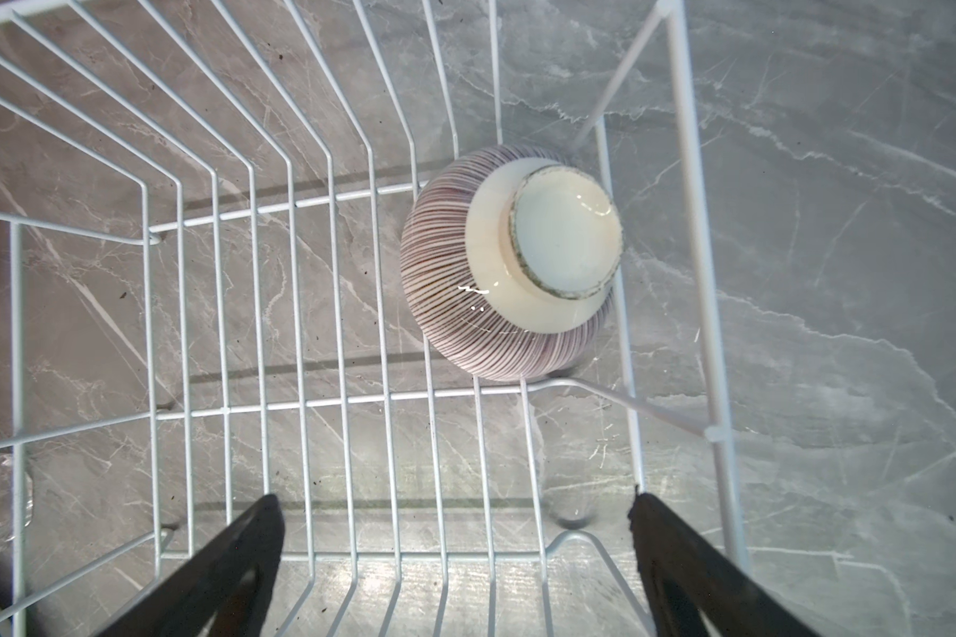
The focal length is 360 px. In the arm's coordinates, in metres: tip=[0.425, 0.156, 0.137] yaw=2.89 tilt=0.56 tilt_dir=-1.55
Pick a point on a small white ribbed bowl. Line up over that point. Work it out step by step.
Small white ribbed bowl: at (498, 350)
Spot straight below the gripper: (483, 422)
Offset right in the image: about 0.010 m
Offset up in the image: about 0.037 m
Image right, in the arm's axes = (cos(yaw), sin(yaw)) = (cos(2.89), sin(2.89)) = (-0.969, 0.249)
Image up, in the arm's axes = (-sin(yaw), cos(yaw)) = (-0.249, -0.969)
Move = offset right * image right + offset up * image up = 0.010 * (-0.969, 0.249) + 0.037 * (-0.249, -0.969) = (-0.019, -0.033) m
New position = tip + move = (0.425, 0.156) + (-0.019, -0.033) = (0.406, 0.123) m
Length of the move = sqrt((-0.019)^2 + (-0.033)^2) = 0.038 m
Lined up already (within 0.02 m)? 0.038 >= 0.02, so no
